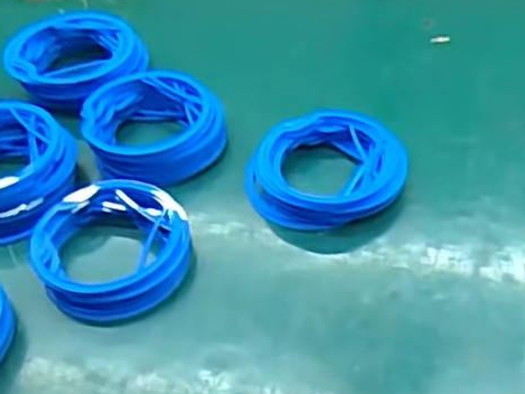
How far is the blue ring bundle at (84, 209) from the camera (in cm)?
48.5
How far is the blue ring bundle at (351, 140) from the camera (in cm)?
52.5
